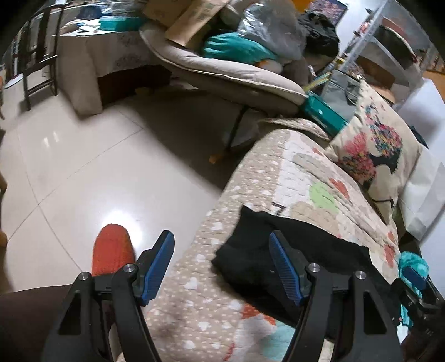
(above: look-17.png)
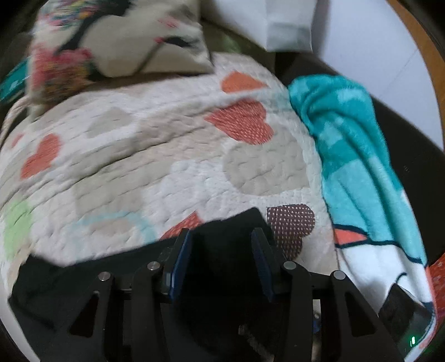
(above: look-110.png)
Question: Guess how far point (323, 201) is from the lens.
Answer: 219 mm

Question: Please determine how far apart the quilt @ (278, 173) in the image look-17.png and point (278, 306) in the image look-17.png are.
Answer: 239 mm

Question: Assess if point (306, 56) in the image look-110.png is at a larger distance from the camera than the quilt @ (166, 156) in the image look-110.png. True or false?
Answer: true

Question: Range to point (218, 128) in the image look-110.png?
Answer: 219 mm

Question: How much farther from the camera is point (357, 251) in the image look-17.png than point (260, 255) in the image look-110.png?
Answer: 135 mm

